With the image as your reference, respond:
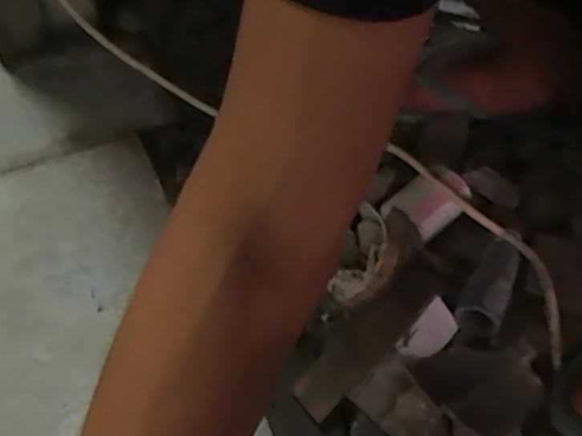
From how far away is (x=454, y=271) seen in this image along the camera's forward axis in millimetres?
502

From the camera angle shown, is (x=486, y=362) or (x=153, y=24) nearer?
(x=486, y=362)

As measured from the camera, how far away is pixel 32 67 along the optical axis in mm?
643

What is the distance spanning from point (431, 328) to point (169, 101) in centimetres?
33.6

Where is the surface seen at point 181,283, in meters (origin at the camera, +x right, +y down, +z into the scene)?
(-0.044, 0.026, 0.250)

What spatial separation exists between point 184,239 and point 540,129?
1.395 ft

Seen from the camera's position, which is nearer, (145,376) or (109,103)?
(145,376)

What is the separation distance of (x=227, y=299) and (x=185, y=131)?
14.73 inches

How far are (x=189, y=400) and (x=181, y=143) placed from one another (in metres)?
0.375

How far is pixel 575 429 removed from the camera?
0.408 meters

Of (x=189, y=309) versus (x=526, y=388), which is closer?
(x=189, y=309)

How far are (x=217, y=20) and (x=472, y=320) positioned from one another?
0.422 metres

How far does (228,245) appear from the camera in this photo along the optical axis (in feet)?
0.817

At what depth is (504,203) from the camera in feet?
1.761

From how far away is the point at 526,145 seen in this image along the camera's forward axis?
573mm

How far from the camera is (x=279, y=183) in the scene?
0.798 ft

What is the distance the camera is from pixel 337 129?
0.238m

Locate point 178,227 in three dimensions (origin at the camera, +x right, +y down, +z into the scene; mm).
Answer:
(-47, 4, 263)

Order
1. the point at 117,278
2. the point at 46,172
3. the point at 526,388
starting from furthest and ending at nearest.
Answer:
1. the point at 46,172
2. the point at 117,278
3. the point at 526,388

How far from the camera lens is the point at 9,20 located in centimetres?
59.7

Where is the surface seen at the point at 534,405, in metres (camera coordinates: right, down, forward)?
(0.165, 0.127, 0.431)

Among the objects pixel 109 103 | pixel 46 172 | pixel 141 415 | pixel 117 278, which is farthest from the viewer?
pixel 109 103

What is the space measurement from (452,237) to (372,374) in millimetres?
140
